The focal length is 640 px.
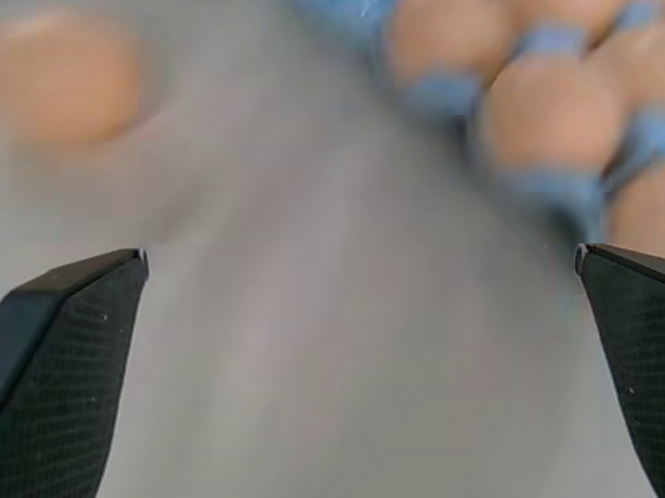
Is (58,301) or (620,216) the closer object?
(58,301)

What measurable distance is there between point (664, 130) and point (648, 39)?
3.6 centimetres

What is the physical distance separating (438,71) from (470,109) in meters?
0.017

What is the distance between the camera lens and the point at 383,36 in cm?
21.8

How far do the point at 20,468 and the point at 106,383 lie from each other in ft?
0.078

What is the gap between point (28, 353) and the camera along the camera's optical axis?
0.212 ft

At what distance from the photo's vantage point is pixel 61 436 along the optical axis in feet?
0.232

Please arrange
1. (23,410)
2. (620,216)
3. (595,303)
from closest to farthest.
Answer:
(23,410), (595,303), (620,216)

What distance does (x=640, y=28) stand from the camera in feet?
0.692

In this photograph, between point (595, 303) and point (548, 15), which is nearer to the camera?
point (595, 303)

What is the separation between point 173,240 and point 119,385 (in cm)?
10.1

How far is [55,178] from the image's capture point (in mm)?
201

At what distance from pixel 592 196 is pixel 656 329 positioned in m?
0.116

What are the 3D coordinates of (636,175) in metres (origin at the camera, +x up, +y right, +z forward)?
(0.022, 0.089, 0.184)

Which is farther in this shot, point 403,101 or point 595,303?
point 403,101

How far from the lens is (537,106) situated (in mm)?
182

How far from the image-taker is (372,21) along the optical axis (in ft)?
0.727

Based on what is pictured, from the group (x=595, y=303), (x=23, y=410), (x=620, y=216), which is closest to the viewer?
(x=23, y=410)

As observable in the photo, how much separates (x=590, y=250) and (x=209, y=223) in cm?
12.1

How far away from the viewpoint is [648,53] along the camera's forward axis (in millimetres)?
203

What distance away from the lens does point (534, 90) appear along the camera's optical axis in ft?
0.603

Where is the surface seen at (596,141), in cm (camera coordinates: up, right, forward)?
(3.1, 7.7, 18.2)

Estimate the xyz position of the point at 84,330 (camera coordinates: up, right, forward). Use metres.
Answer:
(-0.010, -0.030, 0.078)
